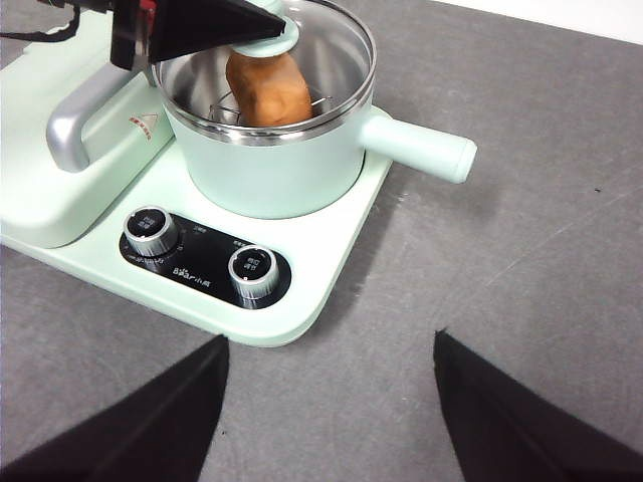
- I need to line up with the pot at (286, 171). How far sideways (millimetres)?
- 30 millimeters to the left
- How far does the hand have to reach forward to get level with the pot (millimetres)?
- about 204 millimeters
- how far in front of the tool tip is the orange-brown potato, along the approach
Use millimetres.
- about 236 millimeters
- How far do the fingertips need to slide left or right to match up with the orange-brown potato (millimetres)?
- 44 millimeters to the left
